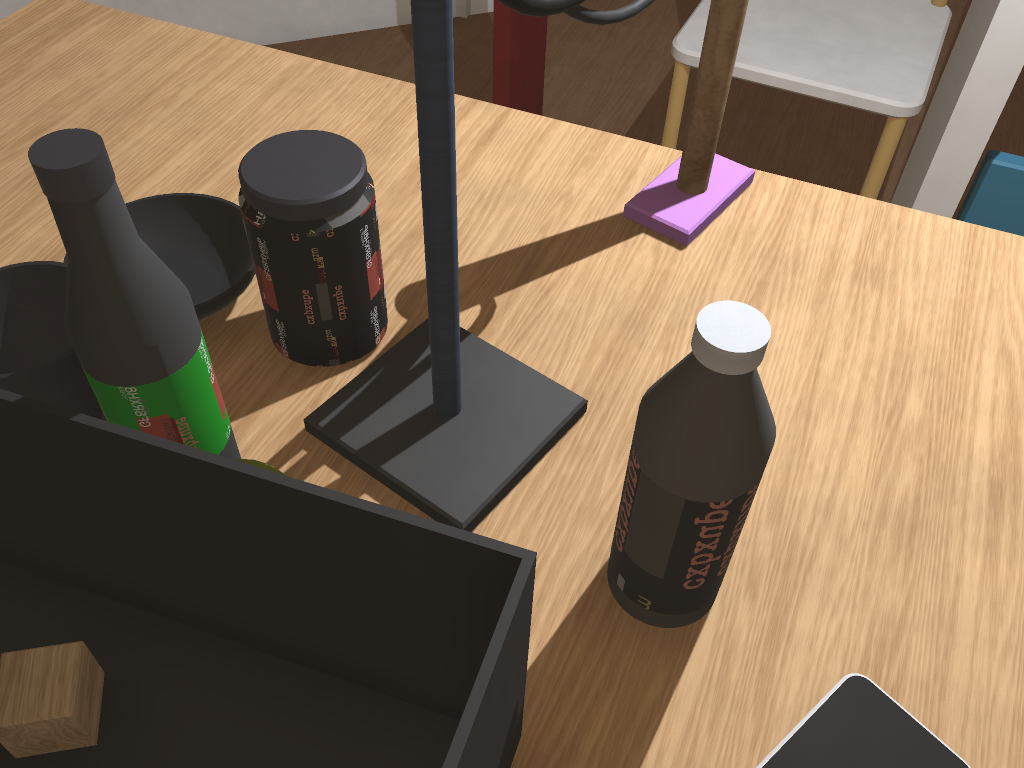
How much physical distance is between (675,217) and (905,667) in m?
0.37

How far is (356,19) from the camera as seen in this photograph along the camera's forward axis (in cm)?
254.9

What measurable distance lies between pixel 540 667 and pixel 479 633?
112mm

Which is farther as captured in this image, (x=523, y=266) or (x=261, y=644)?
(x=523, y=266)

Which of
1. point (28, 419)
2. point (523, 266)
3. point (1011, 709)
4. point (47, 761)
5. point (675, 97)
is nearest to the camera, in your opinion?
point (28, 419)

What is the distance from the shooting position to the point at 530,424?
576 millimetres

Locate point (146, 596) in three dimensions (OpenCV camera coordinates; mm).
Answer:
(-189, 110, 482)

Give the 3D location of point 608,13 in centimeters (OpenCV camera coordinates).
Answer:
(5.3, -20.2, 50.7)

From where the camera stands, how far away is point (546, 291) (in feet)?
2.23

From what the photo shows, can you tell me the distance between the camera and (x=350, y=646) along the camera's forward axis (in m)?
0.44

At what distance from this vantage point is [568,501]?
0.56 meters

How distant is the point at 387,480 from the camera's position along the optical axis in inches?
21.69

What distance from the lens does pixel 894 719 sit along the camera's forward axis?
0.46m

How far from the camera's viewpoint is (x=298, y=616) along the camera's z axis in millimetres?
436

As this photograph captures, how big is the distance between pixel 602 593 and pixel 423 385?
17.6 cm

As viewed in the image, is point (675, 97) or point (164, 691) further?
point (675, 97)

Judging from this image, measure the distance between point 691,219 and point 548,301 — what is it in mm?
138
